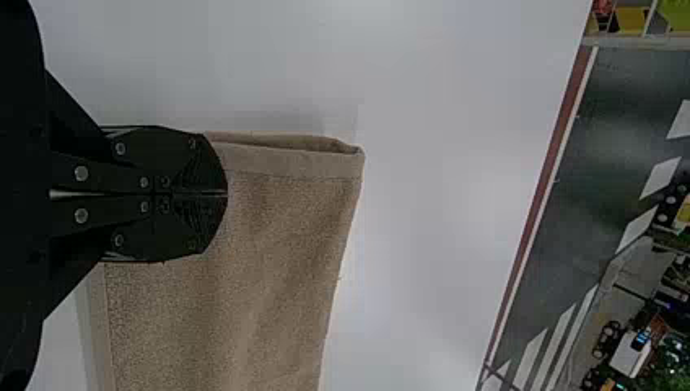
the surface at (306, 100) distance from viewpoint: 25.9 centimetres.
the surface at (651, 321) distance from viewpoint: 908.7 centimetres.
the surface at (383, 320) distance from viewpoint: 40.5 centimetres.
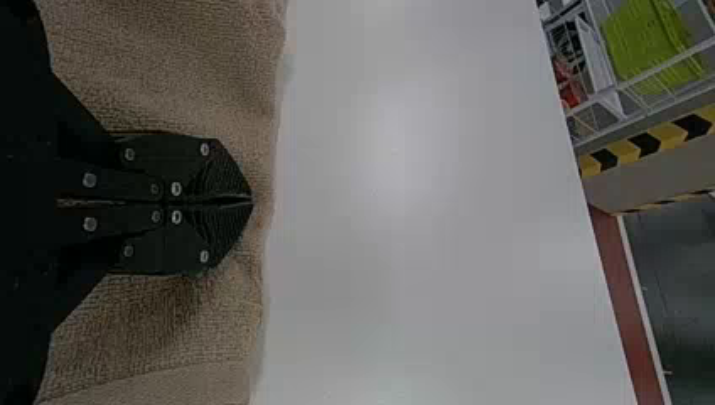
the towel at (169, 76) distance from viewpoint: 17.6 centimetres.
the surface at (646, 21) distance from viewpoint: 134.0 centimetres.
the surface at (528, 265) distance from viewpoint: 31.8 centimetres.
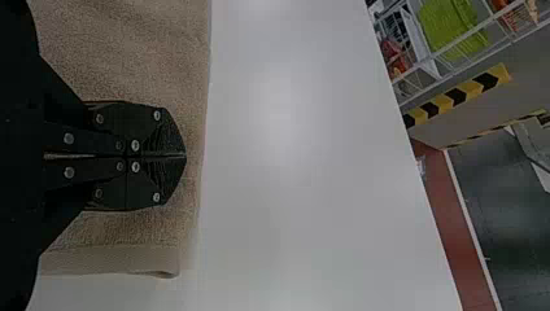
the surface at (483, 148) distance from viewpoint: 371.1 centimetres.
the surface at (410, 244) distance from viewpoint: 38.2 centimetres.
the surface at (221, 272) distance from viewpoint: 21.6 centimetres.
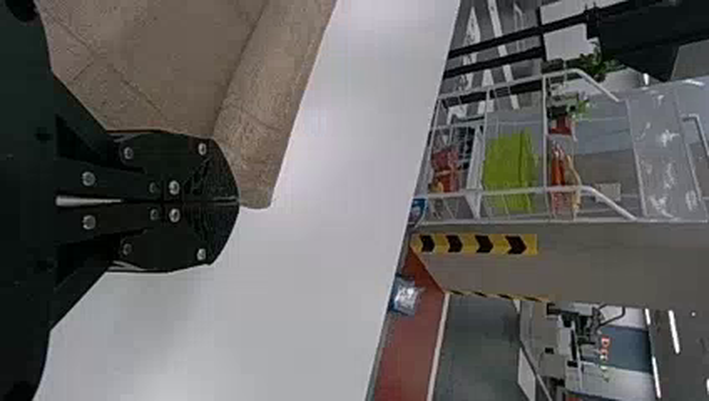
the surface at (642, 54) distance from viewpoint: 184.5 centimetres.
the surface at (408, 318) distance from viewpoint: 246.0 centimetres.
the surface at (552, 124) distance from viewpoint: 182.9 centimetres.
